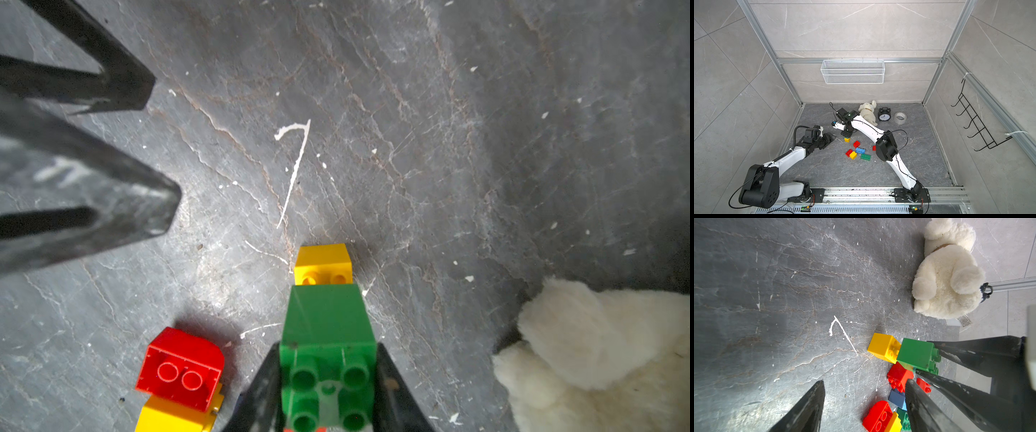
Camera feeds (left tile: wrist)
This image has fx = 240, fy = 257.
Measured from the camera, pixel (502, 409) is 0.196 meters away.
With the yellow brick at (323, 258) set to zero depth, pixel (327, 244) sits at 0.028 meters.
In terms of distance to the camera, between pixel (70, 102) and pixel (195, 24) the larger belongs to pixel (195, 24).
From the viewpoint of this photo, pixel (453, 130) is 0.158 meters away.
